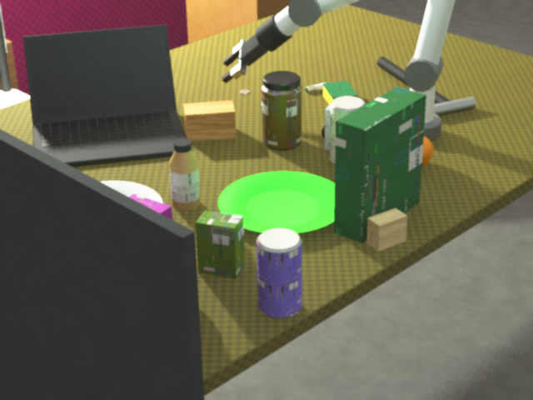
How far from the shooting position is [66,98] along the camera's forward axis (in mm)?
2146

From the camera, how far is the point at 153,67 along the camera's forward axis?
2.182m

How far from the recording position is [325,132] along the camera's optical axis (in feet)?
6.593

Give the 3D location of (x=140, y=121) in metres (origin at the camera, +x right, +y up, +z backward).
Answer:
(-0.261, 0.163, -2.133)

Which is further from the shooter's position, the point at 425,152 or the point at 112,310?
the point at 425,152

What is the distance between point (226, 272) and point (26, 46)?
803 millimetres

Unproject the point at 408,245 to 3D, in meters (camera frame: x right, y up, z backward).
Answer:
(0.236, -0.075, -1.709)

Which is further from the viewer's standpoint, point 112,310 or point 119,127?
point 119,127

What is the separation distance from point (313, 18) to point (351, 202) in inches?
18.63

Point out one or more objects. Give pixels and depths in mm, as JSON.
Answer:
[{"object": "can", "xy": [279, 272], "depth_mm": 1488}, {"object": "plate", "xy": [281, 201], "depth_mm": 1840}]

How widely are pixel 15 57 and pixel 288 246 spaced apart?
2.830m

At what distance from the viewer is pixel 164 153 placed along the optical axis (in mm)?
2004

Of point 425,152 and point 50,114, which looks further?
point 50,114

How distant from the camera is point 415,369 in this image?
8.738 feet

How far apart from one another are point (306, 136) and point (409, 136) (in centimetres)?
38.9

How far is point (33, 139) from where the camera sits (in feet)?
6.770

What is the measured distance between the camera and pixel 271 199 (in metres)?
1.846

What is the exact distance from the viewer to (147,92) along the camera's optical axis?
7.136ft
